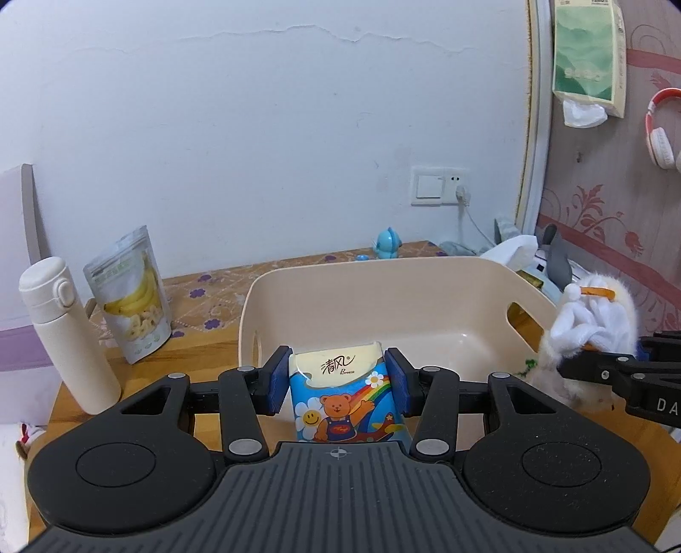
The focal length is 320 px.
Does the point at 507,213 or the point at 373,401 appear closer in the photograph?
the point at 373,401

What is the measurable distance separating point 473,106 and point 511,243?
416 mm

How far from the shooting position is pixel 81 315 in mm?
245

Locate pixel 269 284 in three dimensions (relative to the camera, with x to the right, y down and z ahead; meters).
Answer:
(-0.074, 0.006, 0.332)

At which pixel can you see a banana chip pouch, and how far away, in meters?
(132, 298), 0.346 meters

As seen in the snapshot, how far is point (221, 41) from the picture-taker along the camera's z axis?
0.40 meters

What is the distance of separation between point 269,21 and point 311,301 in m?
0.49

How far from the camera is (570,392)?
150 millimetres

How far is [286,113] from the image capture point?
0.51 metres

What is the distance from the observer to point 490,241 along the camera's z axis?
2.762 ft

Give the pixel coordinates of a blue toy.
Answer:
(387, 245)

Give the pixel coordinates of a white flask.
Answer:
[64, 336]

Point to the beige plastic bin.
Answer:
(383, 277)

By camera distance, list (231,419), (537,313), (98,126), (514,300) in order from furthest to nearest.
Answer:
(98,126) → (514,300) → (537,313) → (231,419)

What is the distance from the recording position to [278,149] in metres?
0.54

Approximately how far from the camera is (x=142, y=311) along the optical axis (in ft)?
1.18

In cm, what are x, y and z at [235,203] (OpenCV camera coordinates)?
(-19.2, -13.9, 55.6)

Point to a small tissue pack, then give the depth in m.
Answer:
(345,396), 0.125 m

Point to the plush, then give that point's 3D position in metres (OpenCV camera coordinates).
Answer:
[592,319], at (0.157, 0.025, 0.149)

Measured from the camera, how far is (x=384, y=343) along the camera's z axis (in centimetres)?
40.1

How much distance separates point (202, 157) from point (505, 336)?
0.55m

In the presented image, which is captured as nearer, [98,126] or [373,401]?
[373,401]

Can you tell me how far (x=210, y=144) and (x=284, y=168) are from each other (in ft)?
0.47
